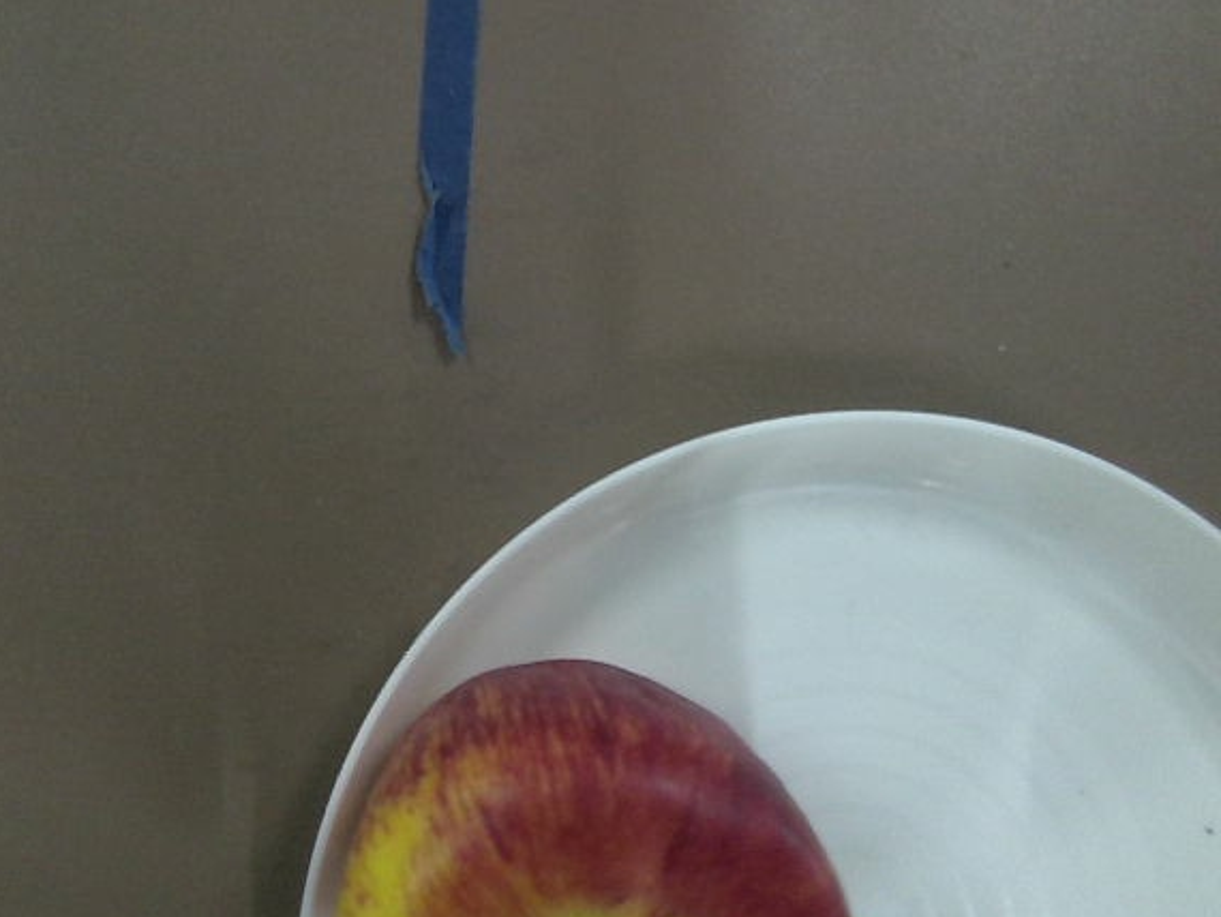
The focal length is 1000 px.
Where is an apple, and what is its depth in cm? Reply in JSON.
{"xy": [562, 800], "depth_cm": 12.0}
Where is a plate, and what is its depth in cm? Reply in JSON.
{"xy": [952, 618], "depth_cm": 17.6}
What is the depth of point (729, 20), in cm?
18.6
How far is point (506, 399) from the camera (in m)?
0.18
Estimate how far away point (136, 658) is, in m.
0.18
